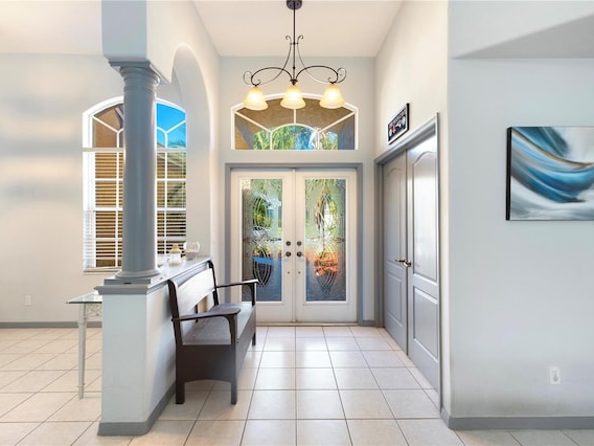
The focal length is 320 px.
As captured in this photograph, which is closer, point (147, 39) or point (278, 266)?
point (147, 39)

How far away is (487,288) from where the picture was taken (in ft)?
7.20

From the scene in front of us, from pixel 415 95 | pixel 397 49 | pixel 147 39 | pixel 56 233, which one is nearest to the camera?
pixel 147 39

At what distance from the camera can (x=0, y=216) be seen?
4.08 meters

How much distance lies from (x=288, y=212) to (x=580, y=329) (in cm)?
309

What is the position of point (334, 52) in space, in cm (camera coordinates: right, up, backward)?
(48, 220, -414)

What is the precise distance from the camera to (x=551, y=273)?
2198 millimetres

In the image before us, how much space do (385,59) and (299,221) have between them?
2.22 m

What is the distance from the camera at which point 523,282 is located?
86.6 inches

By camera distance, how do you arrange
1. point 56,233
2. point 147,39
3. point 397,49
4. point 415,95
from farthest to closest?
point 56,233, point 397,49, point 415,95, point 147,39

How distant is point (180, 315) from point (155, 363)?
356mm

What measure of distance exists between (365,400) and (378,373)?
19.3 inches

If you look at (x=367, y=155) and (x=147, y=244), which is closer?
(x=147, y=244)

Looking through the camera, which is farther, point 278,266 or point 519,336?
point 278,266

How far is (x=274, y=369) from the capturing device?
302 centimetres

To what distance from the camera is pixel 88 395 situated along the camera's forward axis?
259cm

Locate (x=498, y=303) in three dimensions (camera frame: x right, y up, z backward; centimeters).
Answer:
(138, -55, -220)

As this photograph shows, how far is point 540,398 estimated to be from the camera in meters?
2.21

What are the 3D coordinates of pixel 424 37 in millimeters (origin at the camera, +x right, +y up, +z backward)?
(1027, 1502, -2587)

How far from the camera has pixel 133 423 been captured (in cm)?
211

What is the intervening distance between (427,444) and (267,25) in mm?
4034

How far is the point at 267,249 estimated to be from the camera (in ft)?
14.2

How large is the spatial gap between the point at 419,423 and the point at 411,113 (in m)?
2.49
